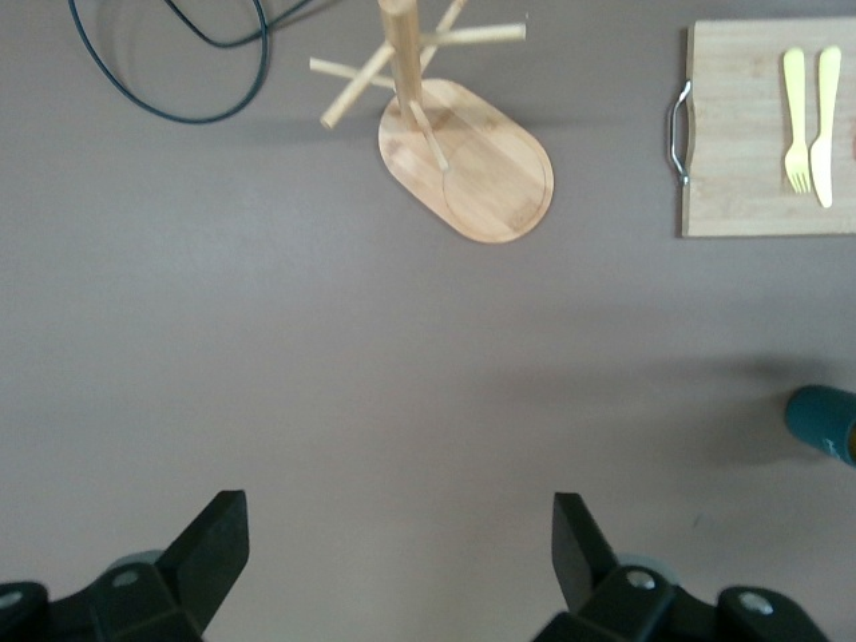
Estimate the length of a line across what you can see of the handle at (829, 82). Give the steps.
Physical size: about 9.6 cm
Edges: (829, 47), (829, 137)
Size in pixels = 137 - 47 = 90 px
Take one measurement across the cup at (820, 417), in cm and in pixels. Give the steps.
Physical size: about 7.8 cm
Edges: (820, 385), (820, 450)
Size in pixels = 450 - 385 = 65 px
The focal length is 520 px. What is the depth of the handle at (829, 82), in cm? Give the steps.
Distance = focal length * physical size / size in pixels = 520 * 9.6 / 90 = 55.5 cm
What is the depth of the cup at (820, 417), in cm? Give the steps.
Distance = focal length * physical size / size in pixels = 520 * 7.8 / 65 = 62.4 cm
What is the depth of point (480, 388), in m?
0.638
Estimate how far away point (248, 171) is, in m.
0.608
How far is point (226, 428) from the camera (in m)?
0.642
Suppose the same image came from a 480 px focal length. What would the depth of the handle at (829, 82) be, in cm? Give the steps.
Distance = focal length * physical size / size in pixels = 480 * 9.6 / 90 = 51.2 cm
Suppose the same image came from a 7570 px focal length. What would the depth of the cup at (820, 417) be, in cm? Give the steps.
Distance = focal length * physical size / size in pixels = 7570 * 7.8 / 65 = 908.4 cm
